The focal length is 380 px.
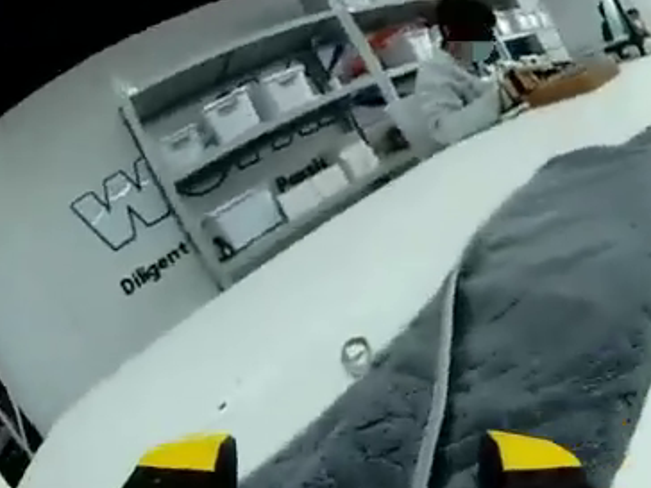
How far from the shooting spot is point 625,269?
166mm

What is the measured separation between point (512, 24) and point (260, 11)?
2.464m

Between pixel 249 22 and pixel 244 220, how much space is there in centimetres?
172.5

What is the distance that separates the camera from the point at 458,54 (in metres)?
1.266

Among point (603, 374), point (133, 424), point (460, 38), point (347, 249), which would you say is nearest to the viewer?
point (603, 374)

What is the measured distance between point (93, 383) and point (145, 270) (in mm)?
858

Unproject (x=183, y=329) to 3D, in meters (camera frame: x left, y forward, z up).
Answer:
(0.310, 0.765, -0.180)

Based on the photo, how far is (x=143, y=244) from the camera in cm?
233.0

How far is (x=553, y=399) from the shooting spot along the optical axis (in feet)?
0.423

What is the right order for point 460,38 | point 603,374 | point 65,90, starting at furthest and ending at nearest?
point 65,90 → point 460,38 → point 603,374

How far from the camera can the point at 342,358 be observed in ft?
0.912

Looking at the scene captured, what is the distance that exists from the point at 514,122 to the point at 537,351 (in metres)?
1.015

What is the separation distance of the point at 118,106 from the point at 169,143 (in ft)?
2.500

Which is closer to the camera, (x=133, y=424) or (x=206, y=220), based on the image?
(x=133, y=424)

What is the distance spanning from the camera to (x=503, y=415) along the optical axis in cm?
13.8

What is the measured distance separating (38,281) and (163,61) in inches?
69.37

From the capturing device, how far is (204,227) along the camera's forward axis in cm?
233.0

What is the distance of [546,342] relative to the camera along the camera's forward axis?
161mm

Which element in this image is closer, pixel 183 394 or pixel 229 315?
pixel 183 394

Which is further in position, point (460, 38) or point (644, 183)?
point (460, 38)

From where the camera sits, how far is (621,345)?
5.00 inches

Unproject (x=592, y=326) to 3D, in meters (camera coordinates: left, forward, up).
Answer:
(-0.130, 0.149, -0.038)

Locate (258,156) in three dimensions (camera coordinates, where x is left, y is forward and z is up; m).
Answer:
(0.487, 2.664, 0.634)
